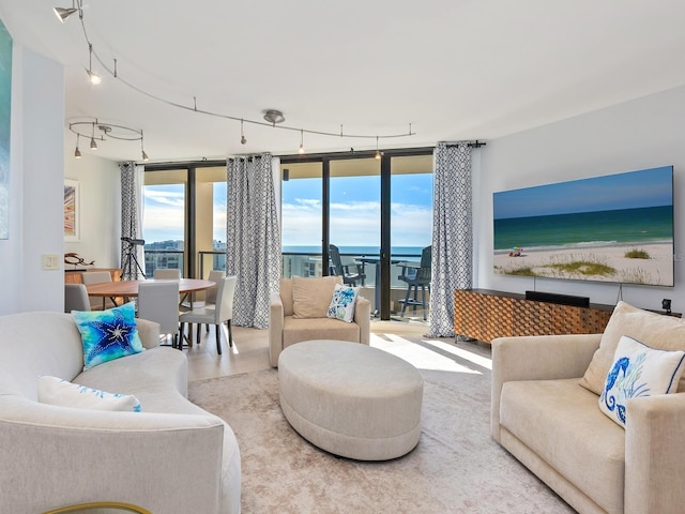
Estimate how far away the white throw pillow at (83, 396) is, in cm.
121.3
